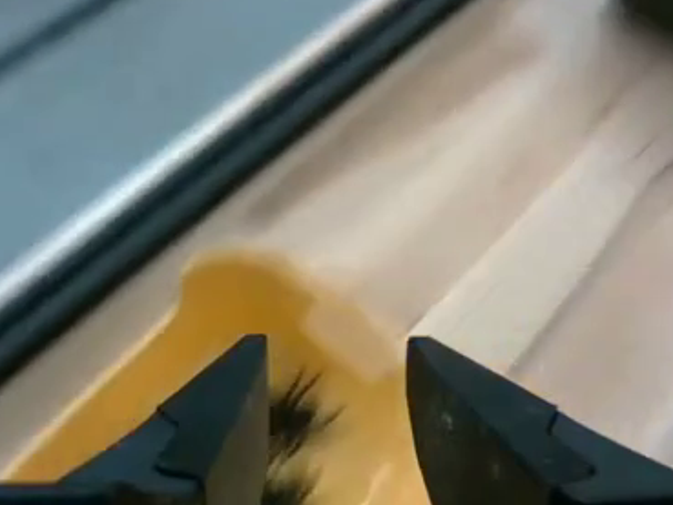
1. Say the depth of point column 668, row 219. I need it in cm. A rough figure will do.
27 centimeters
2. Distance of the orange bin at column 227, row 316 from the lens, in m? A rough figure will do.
0.20 meters
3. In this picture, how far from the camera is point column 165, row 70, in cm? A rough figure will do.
134 centimeters
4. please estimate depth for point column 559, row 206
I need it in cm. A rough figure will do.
27 centimeters
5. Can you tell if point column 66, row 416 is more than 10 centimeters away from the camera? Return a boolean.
true
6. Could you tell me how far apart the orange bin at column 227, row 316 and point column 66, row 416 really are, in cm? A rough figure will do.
6 centimeters
